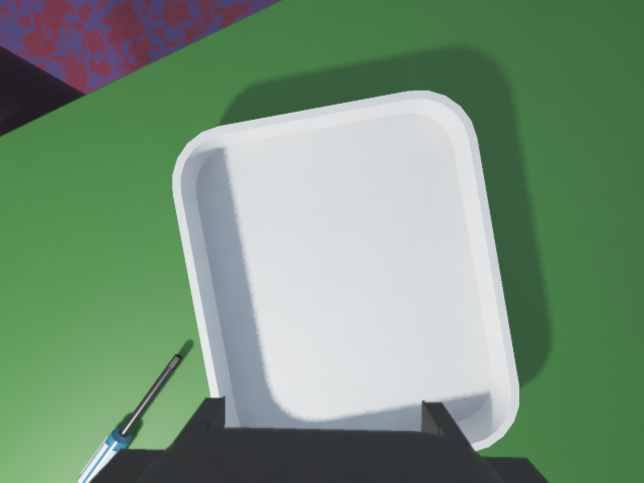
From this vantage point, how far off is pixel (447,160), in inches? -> 12.0 inches
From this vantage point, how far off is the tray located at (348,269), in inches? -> 12.1 inches
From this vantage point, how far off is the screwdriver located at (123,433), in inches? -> 12.0 inches
